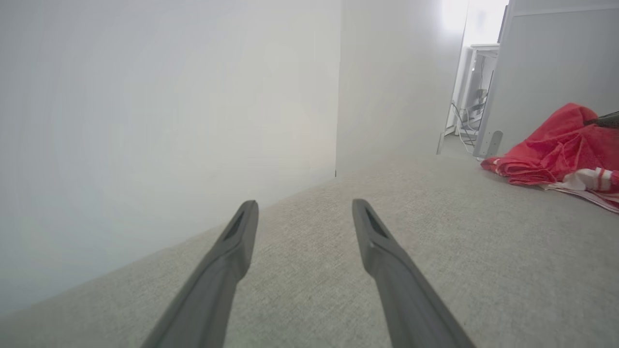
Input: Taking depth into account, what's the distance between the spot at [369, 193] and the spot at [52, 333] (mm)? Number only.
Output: 315
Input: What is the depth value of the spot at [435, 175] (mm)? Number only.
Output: 365
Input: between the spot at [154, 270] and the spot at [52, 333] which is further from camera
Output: spot at [154, 270]
